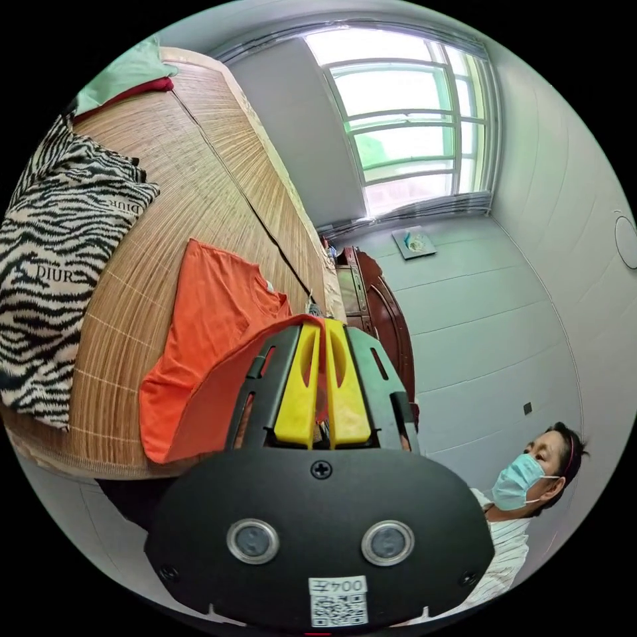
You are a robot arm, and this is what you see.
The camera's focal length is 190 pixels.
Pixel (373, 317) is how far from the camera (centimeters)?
Depth: 189.8 cm.
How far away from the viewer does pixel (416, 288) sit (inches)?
It's roughly 79.0 in from the lens.
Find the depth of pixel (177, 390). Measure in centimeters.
Looks like 23.5 cm.
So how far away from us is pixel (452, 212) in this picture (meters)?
Maybe 2.065 m.
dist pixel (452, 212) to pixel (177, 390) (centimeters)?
About 332.9 cm apart.
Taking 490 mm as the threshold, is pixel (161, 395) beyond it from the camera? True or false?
false
